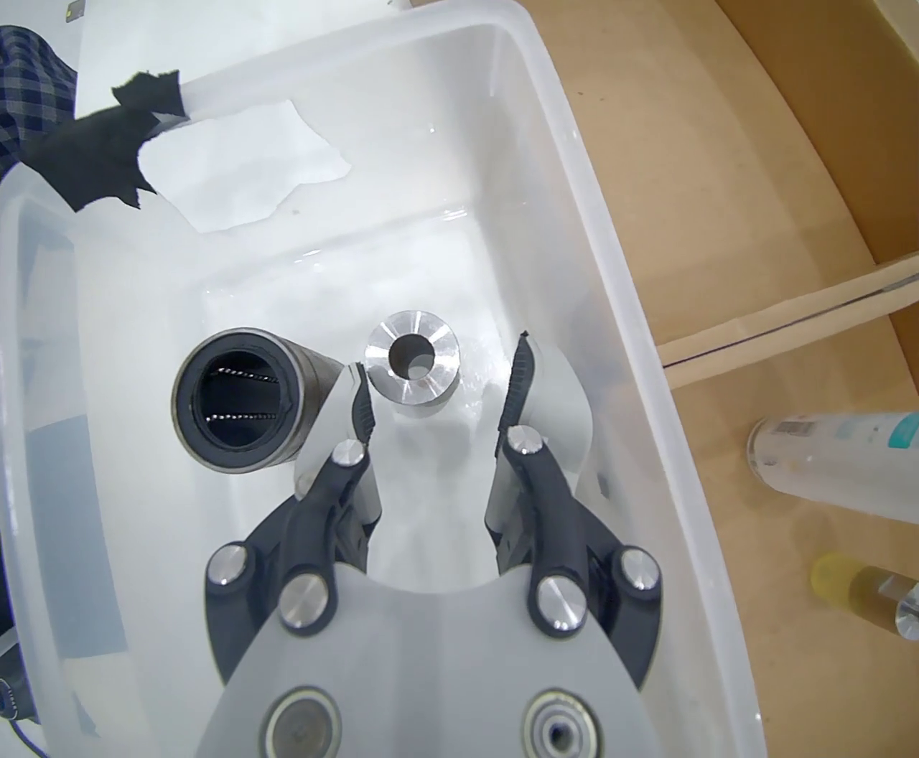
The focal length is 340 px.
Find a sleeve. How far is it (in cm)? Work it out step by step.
Pixel: (411, 384)
Endpoints: (364, 355), (460, 361)
Size in pixels = sqrt((460 - 364)^2 + (361 - 355)^2) = 96 px
Physical size ≈ 3.8 cm
Distance from the camera = focal length * physical size / size in pixels = 340 * 3.8 / 96 = 13.5 cm
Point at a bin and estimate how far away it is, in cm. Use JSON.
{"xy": [609, 286], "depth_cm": 8.7}
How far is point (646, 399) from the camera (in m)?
0.082
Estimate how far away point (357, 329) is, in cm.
19.3
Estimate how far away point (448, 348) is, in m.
0.136
